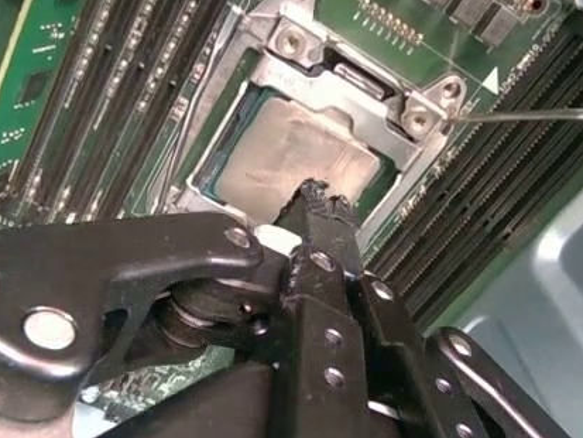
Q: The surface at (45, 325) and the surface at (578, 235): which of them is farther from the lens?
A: surface at (578, 235)
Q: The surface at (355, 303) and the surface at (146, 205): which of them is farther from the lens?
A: surface at (146, 205)
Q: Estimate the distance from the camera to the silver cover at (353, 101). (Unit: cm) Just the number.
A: 17.2
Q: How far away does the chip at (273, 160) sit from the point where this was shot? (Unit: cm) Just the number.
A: 17.8
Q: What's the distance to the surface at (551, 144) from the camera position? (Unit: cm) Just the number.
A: 18.9
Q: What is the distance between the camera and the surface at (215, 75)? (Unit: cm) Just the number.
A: 17.1
